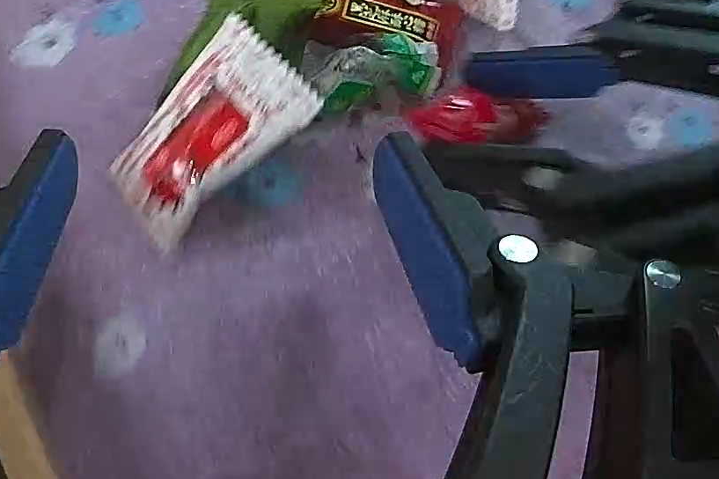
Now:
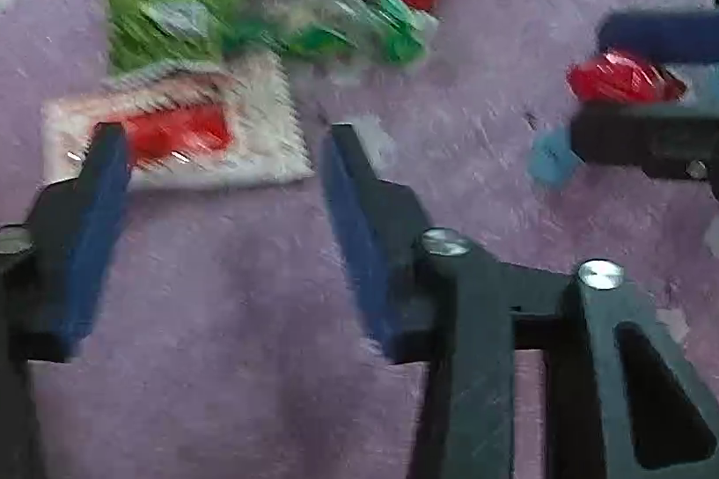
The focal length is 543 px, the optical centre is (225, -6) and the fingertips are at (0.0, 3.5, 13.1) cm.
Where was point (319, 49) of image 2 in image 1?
[352, 104]
